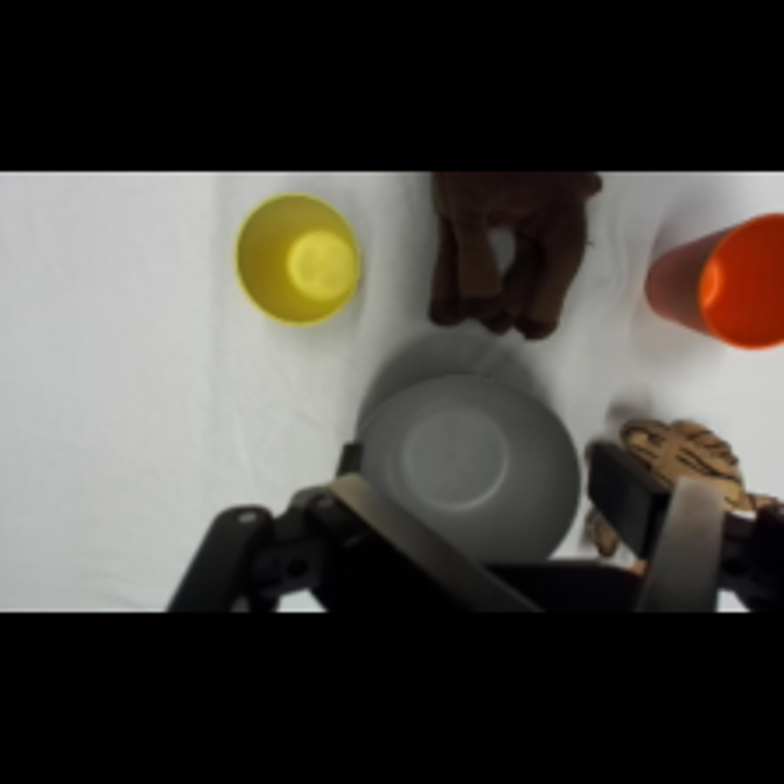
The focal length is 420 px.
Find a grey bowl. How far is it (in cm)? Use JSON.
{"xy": [470, 460], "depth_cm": 36.8}
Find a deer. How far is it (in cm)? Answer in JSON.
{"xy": [554, 250], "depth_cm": 29.4}
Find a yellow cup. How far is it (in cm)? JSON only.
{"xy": [299, 257], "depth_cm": 33.6}
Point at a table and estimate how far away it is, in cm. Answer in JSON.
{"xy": [124, 386], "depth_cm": 36.5}
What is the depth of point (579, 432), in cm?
36.3
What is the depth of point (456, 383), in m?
0.331
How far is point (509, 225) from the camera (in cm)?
30.9
